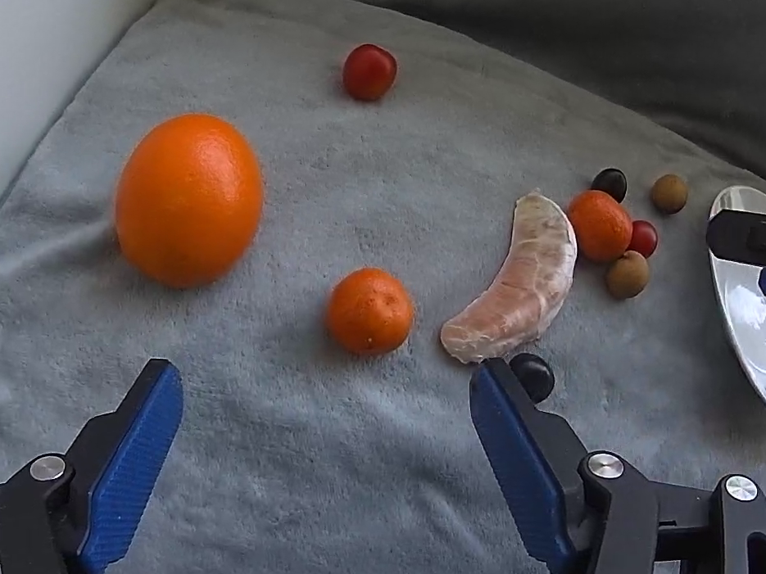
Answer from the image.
**Which side of the red fruit at x=370, y=68, right or left as the camera sees it, would you poke so that it slides farther from the peeled orange segment at x=516, y=309?**
right

**Is the claim 'the peeled orange segment at x=516, y=309 is not on the left side of the photo' correct?**
yes

